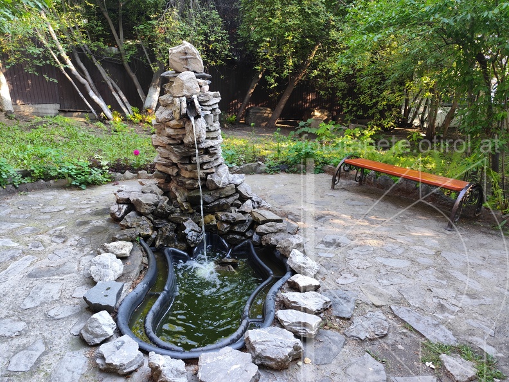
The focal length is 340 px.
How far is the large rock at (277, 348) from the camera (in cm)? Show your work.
Opposite edges: (247, 348), (303, 348)
Physical size ≈ 33.2 cm
Size in the image = 303 − 247 = 56 px
Distance = focal length × physical size ÷ size in the image = 340 × 33.2 ÷ 56 = 201.6 cm
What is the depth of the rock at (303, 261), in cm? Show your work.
Opposite edges: (289, 256), (316, 274)
Physical size ≈ 28.7 cm
Size in the image = √((316 − 289)² + (274 − 256)²) = 32 px
Distance = focal length × physical size ÷ size in the image = 340 × 28.7 ÷ 32 = 304.9 cm
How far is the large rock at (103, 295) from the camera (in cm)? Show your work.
Opposite edges: (83, 297), (120, 297)
Physical size ≈ 26.8 cm
Size in the image = 120 − 83 = 37 px
Distance = focal length × physical size ÷ size in the image = 340 × 26.8 ÷ 37 = 246.3 cm
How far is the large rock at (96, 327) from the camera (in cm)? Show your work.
Opposite edges: (82, 338), (112, 318)
Physical size ≈ 22.3 cm
Size in the image = √((112 − 82)² + (338 − 318)²) = 36 px
Distance = focal length × physical size ÷ size in the image = 340 × 22.3 ÷ 36 = 210.6 cm
